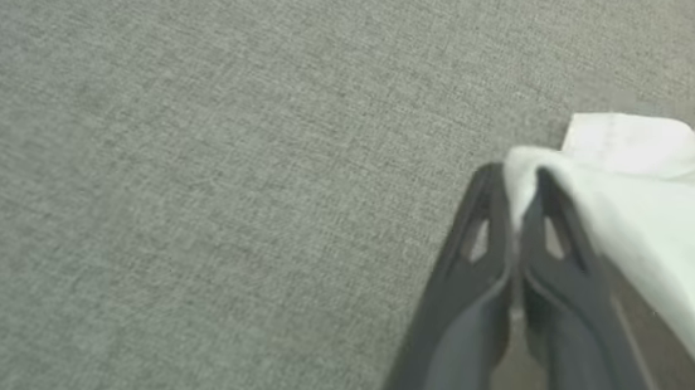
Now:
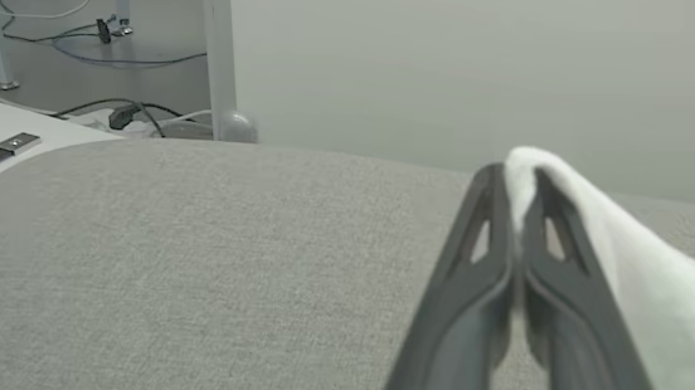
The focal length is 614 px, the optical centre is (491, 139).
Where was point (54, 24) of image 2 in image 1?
out of view
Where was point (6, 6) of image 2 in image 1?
out of view
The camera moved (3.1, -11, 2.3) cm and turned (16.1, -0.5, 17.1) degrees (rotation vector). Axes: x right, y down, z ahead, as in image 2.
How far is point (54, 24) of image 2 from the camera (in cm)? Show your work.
Same point in image 1: out of view, so can't triangulate
Depth by eye: about 143.6 cm
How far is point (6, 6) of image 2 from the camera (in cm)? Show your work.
Same point in image 1: out of view, so can't triangulate
Depth by eye: about 150.4 cm
